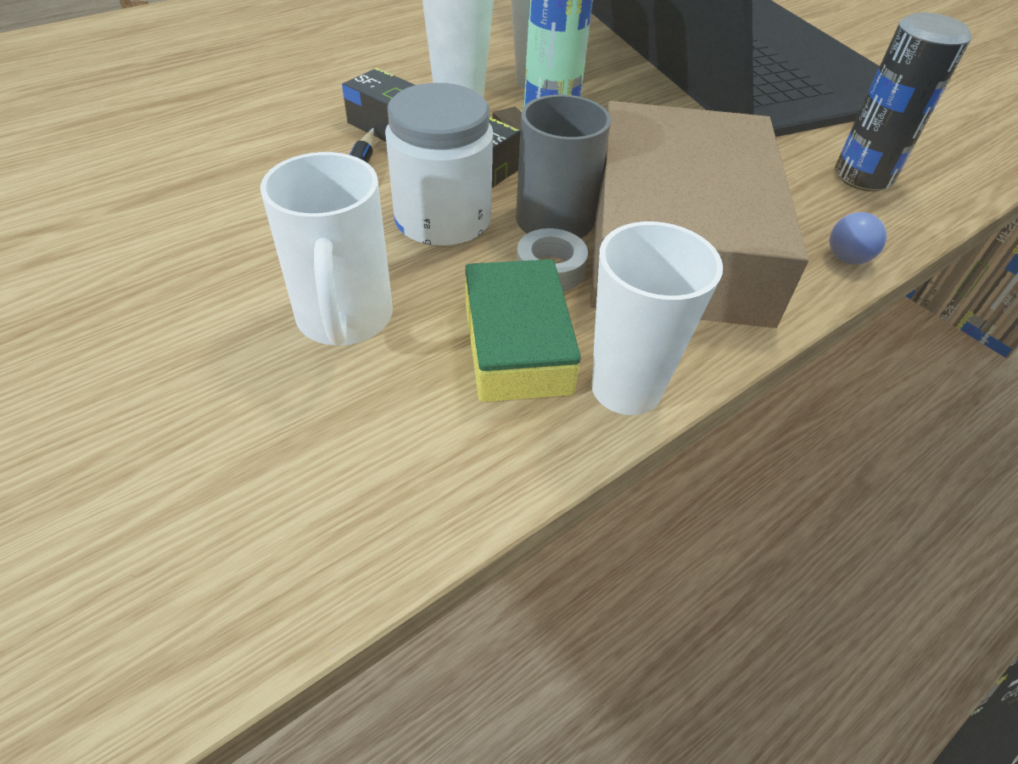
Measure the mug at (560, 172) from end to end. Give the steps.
Real size ≈ 10.0 cm
Edges: (555, 228), (568, 95)
Size in pixels = √((568 - 555)² + (228 - 95)²) = 134 px
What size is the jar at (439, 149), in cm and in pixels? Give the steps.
Real size ≈ 11.7 cm
Edges: (439, 82), (439, 245)
Size in pixels = 245 - 82 = 163 px
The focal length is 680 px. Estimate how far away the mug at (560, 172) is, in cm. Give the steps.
Depth = focal length × real size / size in pixels = 680 × 10.0 / 134 = 50.7 cm
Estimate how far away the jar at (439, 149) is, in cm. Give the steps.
Depth = focal length × real size / size in pixels = 680 × 11.7 / 163 = 48.8 cm
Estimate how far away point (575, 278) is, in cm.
50.0
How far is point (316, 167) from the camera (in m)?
0.428
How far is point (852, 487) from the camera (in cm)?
120.9
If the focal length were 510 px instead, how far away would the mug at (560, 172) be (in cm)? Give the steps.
Depth = focal length × real size / size in pixels = 510 × 10.0 / 134 = 38.1 cm
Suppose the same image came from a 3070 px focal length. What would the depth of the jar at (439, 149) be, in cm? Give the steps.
Depth = focal length × real size / size in pixels = 3070 × 11.7 / 163 = 220.4 cm
